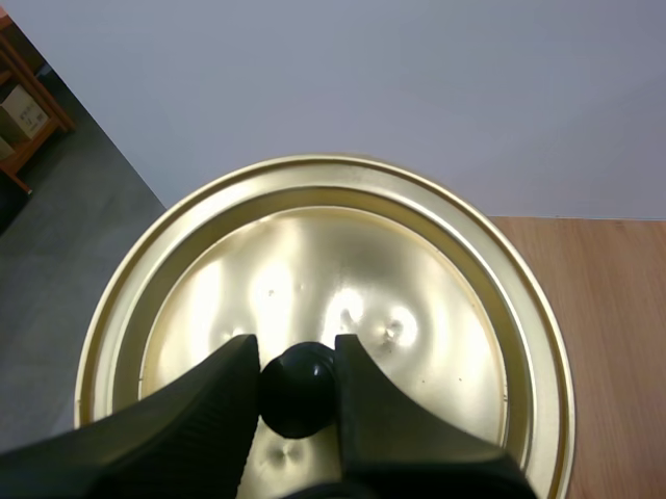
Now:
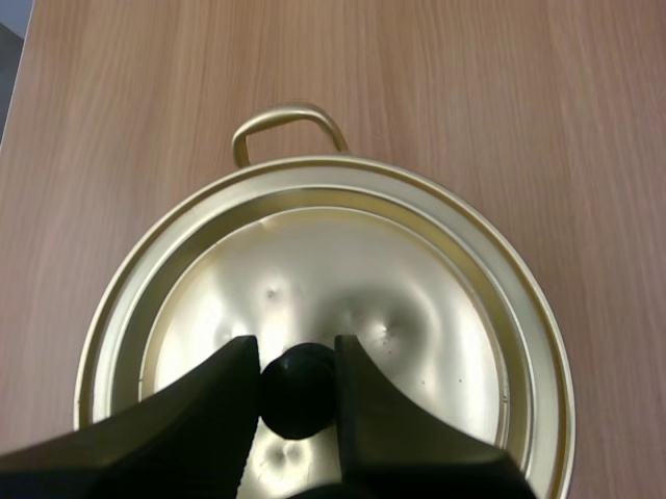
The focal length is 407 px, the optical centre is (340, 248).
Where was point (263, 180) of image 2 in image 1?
moved
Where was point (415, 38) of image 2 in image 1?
hidden
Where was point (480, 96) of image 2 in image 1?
hidden
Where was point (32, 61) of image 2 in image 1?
hidden
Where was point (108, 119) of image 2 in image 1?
hidden
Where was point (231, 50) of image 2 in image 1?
hidden
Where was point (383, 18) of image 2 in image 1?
hidden
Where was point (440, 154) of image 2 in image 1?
hidden
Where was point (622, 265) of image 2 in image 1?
hidden
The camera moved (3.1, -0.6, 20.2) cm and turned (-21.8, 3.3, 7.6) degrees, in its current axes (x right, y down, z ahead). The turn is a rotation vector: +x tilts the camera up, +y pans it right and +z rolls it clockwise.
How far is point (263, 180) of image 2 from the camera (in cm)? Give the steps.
Same point in image 1: it moved, so can't triangulate
Estimated depth ≈ 14.7 cm
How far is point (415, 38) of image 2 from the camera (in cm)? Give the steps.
Same point in image 1: hidden, so can't triangulate
Estimated depth ≈ 28.2 cm
